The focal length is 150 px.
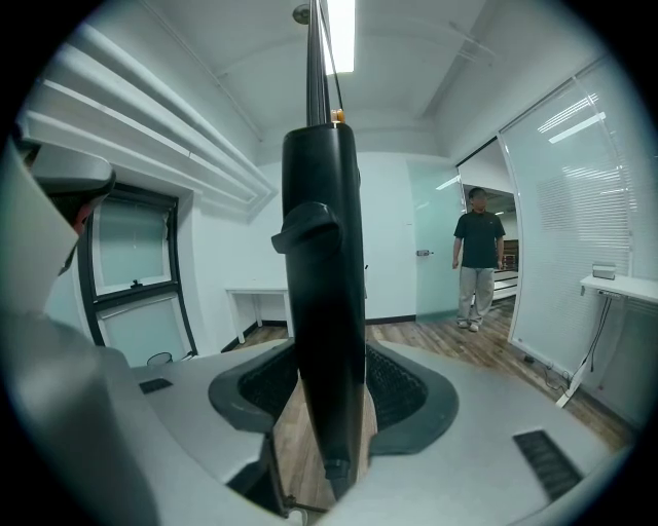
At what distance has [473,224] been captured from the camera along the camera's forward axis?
1.42m

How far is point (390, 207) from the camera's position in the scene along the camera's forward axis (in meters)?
2.01

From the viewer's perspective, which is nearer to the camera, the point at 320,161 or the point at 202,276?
the point at 320,161

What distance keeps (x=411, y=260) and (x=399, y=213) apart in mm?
687

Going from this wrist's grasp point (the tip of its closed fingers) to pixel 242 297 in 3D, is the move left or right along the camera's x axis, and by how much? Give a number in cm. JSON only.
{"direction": "left", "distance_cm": 123.3}

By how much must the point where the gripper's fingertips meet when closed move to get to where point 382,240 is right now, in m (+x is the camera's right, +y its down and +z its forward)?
(0.726, -0.366, 1.954)

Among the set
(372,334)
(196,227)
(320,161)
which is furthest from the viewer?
(372,334)

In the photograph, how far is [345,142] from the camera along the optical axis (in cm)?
7.6

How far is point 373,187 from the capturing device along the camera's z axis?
2.01 meters

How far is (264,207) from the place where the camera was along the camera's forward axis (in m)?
2.16

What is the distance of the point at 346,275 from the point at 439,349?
1.99 meters

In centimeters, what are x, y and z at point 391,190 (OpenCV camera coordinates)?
(85.2, -103.1, 198.7)

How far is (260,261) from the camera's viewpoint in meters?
2.22

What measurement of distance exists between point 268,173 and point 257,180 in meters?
0.50

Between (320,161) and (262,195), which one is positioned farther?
(262,195)

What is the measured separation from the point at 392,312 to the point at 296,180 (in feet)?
7.86

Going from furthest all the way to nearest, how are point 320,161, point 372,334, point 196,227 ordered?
point 372,334
point 196,227
point 320,161

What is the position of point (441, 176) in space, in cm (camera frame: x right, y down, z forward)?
(168.7, -133.4, 188.2)

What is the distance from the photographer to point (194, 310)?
1274 millimetres

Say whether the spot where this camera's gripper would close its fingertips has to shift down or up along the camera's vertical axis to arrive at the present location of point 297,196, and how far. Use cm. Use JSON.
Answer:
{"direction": "up", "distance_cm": 9.0}

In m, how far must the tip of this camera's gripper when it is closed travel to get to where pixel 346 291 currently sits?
0.05

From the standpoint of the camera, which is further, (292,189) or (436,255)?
(436,255)

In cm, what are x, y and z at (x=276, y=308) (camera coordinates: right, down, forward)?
(-84.6, 70.0, 227.7)

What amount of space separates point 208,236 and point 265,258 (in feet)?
2.92

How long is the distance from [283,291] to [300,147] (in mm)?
1643

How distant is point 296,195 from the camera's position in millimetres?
80

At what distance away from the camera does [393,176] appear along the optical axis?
77.32 inches
